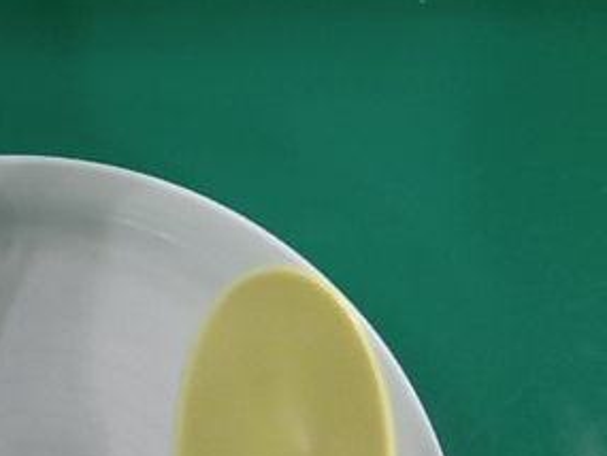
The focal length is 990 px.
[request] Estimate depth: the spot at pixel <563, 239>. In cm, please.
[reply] 23.3 centimetres
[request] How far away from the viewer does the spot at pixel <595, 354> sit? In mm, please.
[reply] 234 millimetres
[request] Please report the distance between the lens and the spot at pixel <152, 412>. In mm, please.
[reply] 214 millimetres
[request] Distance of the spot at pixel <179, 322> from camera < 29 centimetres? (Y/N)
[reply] Y
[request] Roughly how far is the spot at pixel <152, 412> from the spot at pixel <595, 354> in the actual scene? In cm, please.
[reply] 10.2 centimetres
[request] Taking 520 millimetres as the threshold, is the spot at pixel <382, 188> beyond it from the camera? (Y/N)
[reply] N
